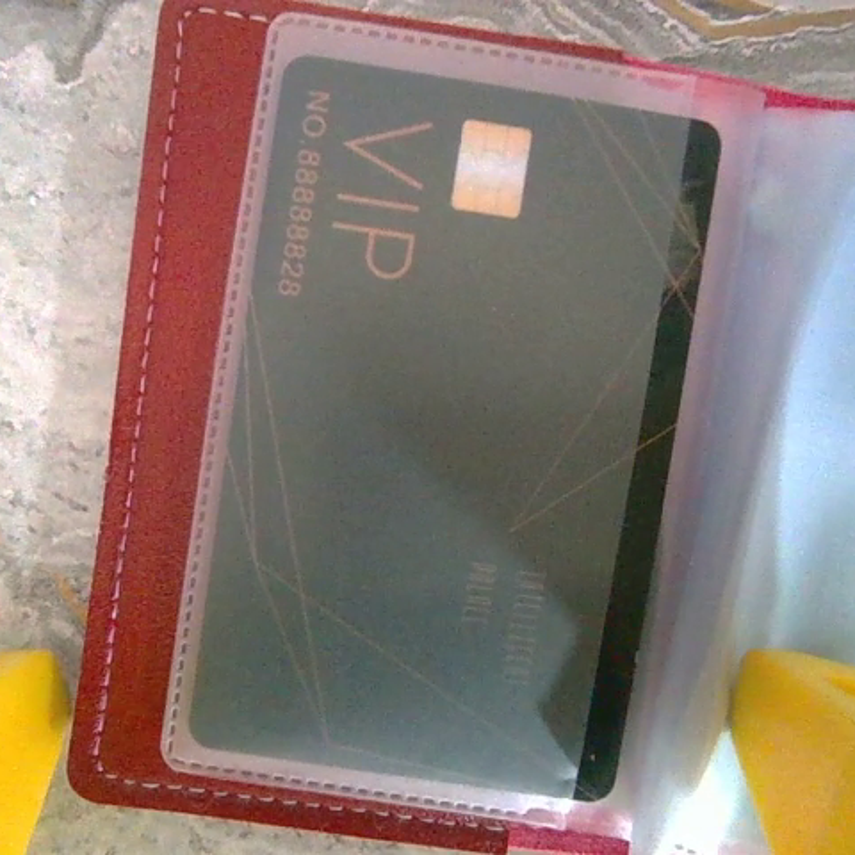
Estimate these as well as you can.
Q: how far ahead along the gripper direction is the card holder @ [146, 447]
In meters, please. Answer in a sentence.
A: Looking down the gripper's axis, the fingertips are behind the card holder @ [146, 447] by 0.009 meters.
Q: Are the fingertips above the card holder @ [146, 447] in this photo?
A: No.
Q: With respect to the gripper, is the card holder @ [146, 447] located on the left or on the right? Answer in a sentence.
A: To bring the tool in line with the card holder @ [146, 447], nudge it left.
